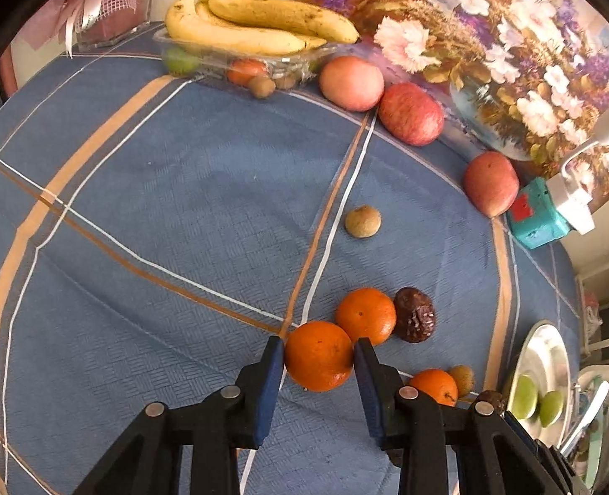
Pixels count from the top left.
Q1. Tell me if the point at x=326, y=202 is nearer to the camera than 90 mm.
[a] No
[b] Yes
A1. a

Q2. Tell me if the point at x=415, y=324 is nearer to the camera than 330 mm.
[a] Yes
[b] No
A2. a

Q3. Tell me if the point at x=277, y=145 is nearer to the camera than 100 mm.
[a] No
[b] Yes
A3. a

Q4. Tell me if the point at x=476, y=216 is nearer to the camera than 100 mm.
[a] Yes
[b] No
A4. b

